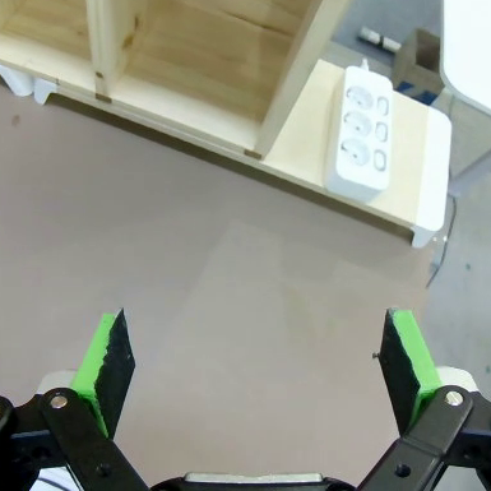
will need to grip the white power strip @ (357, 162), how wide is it 7.6cm
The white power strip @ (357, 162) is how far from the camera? 52.2cm
